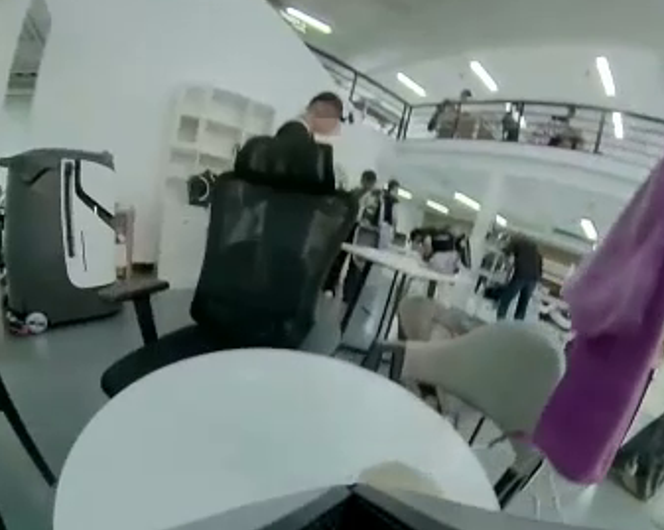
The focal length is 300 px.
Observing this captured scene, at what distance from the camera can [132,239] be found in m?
2.620

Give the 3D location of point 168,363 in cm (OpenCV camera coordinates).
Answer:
(-49.7, 27.4, 79.9)

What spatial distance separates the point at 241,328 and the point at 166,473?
2.627 ft

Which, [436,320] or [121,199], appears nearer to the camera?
[436,320]

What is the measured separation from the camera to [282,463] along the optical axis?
1.001ft

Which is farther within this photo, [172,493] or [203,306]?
[203,306]

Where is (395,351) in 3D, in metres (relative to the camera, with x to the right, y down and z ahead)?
(0.189, 0.254, 0.845)

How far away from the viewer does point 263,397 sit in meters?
0.417

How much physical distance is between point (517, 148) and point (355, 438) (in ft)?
17.735

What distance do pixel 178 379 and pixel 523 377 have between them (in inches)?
31.53

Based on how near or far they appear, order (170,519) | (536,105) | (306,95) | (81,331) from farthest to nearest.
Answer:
(536,105) → (306,95) → (81,331) → (170,519)

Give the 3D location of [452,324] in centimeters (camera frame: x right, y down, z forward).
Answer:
(56.0, 25.9, 130.2)

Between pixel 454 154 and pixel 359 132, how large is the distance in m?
2.022

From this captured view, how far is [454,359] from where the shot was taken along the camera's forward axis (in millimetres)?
809

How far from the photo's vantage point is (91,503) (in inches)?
7.04

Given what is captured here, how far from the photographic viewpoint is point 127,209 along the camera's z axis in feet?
7.994

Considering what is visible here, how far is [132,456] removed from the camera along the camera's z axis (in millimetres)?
251

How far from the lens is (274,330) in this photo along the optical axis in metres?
1.027

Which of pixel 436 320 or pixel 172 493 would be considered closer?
pixel 172 493

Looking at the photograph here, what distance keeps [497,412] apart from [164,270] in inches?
112.60

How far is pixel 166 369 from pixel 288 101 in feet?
11.809

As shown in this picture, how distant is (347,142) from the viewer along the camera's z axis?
4.260m

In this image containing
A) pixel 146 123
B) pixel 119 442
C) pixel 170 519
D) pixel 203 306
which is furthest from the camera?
pixel 146 123
